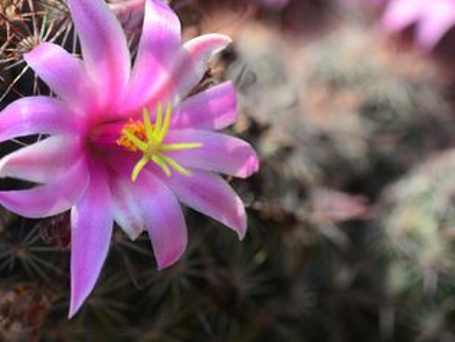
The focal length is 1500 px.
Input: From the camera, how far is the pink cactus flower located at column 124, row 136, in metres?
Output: 0.142 m
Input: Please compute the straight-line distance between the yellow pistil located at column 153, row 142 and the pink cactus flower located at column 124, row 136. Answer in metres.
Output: 0.003 m
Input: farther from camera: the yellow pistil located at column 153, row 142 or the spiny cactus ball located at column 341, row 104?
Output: the spiny cactus ball
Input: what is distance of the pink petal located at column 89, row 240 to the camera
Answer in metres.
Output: 0.137 m
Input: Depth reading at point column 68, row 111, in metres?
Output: 0.140 m
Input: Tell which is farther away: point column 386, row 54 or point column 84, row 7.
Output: point column 386, row 54
